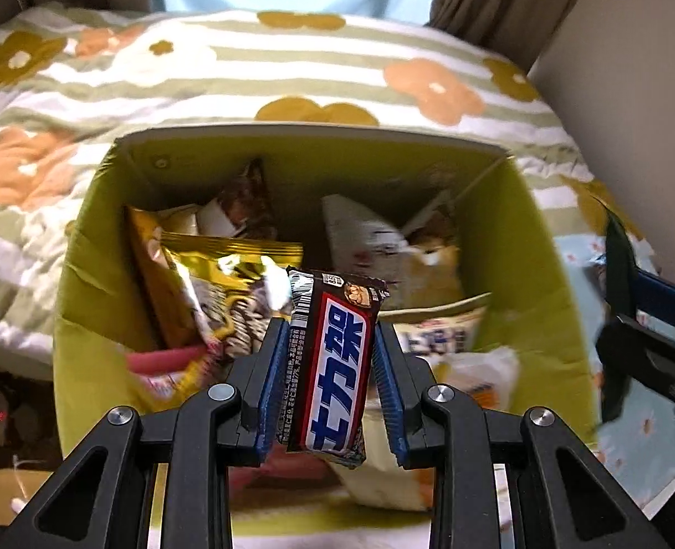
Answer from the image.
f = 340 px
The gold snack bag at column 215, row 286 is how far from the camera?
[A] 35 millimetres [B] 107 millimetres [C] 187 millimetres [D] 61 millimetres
[C]
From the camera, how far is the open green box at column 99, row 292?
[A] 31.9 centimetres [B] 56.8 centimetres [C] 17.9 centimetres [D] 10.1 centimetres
[C]
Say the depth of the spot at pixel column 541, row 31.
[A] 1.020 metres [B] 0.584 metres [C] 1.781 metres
[A]
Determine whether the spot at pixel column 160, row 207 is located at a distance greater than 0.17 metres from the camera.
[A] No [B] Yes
[B]
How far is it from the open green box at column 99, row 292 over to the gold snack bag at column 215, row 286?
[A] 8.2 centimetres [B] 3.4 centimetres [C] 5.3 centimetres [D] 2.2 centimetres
[A]
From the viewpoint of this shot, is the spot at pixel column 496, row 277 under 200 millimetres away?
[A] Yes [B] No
[B]
